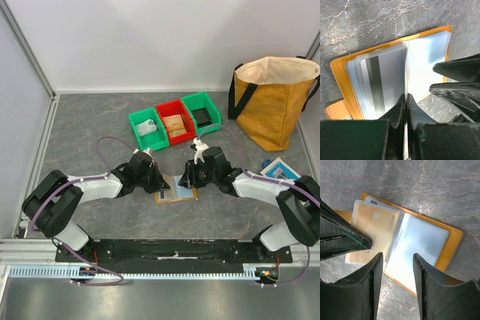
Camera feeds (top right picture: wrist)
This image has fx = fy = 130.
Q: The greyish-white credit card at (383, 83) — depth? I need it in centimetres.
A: 15 cm.
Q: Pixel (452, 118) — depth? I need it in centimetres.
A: 37 cm.
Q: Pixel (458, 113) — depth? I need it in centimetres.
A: 39 cm.
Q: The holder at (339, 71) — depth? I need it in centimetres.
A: 11 cm.
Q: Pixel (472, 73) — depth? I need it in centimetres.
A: 16 cm.
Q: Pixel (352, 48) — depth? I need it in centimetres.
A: 12 cm.
